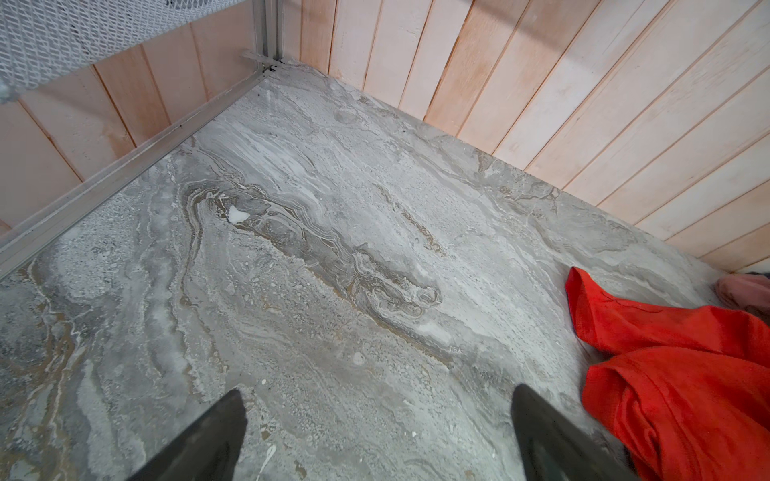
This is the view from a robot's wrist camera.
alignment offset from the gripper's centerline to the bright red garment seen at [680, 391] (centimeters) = right 27.4, down 12.8
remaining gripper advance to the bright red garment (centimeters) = 9.7
